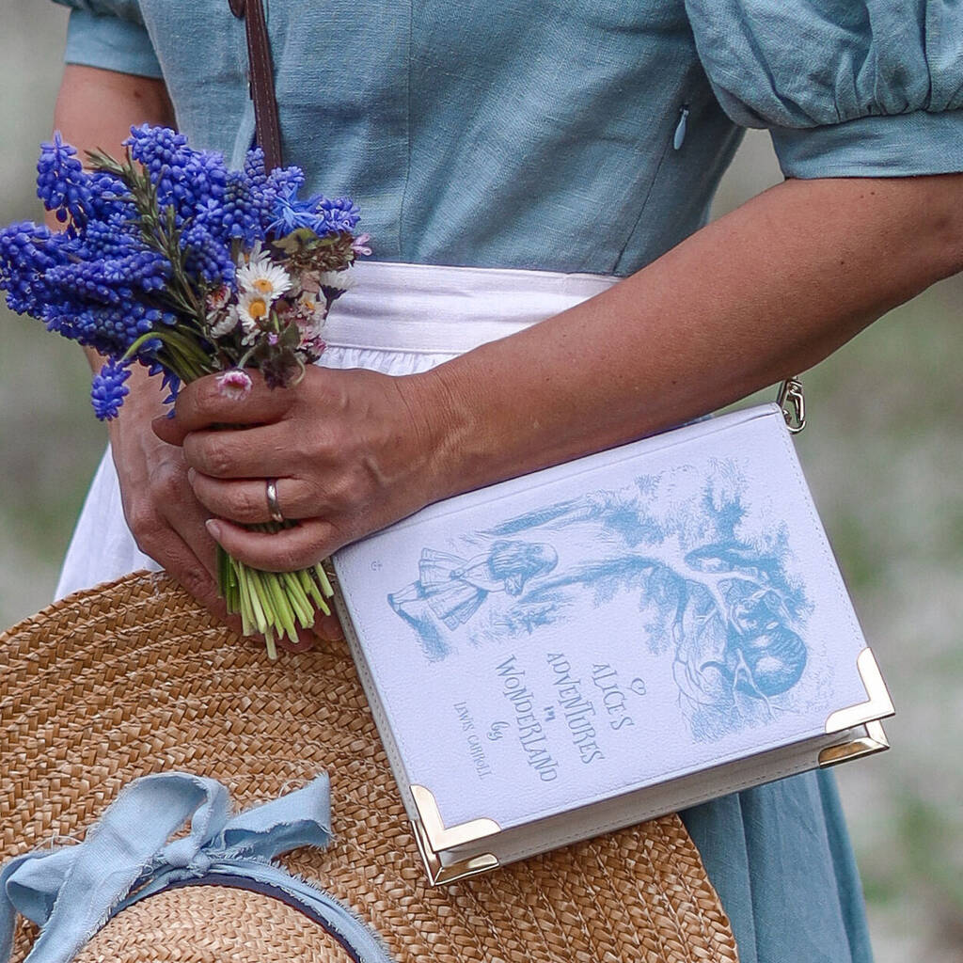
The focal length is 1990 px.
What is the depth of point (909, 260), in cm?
84.8
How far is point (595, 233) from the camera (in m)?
0.920
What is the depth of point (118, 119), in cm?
106.4
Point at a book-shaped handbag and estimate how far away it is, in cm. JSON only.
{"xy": [607, 643], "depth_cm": 83.8}
